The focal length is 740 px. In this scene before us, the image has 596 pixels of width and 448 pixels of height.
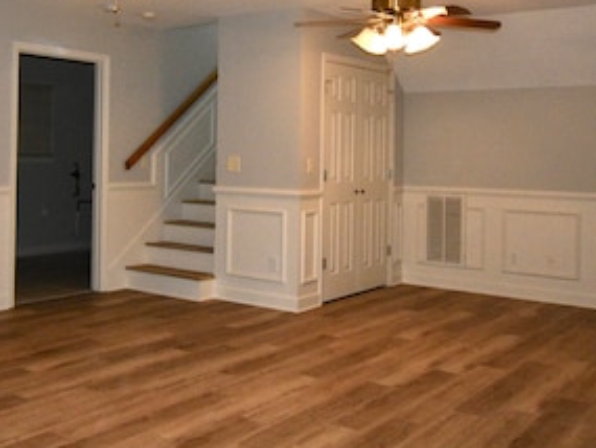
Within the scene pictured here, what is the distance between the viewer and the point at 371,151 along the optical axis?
696 centimetres

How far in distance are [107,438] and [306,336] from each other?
2198 millimetres

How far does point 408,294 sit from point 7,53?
414cm

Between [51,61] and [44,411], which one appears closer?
[44,411]

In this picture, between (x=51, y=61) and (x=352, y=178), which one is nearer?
(x=352, y=178)

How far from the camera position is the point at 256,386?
418cm

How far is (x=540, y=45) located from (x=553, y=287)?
2.15m

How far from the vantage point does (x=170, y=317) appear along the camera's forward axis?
5718 millimetres

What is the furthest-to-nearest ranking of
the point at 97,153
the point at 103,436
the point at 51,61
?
the point at 51,61, the point at 97,153, the point at 103,436

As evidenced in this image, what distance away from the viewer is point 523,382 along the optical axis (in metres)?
4.53

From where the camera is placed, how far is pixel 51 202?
8764 millimetres

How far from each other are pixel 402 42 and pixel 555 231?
2.89 meters

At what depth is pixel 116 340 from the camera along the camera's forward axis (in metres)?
4.98

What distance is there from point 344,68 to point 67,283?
3.25 m

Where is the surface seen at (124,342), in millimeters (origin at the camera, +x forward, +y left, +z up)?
(4936, 1172, -787)

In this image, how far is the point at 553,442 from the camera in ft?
11.9

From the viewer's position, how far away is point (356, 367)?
15.2 feet

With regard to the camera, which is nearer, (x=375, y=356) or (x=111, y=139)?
(x=375, y=356)

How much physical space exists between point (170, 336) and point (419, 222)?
3288 millimetres

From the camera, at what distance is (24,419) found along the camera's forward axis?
3.50 metres

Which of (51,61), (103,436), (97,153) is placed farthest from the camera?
(51,61)

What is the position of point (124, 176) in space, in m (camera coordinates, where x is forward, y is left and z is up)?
(6.67, 1.61, 0.43)

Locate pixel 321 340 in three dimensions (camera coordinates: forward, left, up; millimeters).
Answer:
(5236, -138, -785)
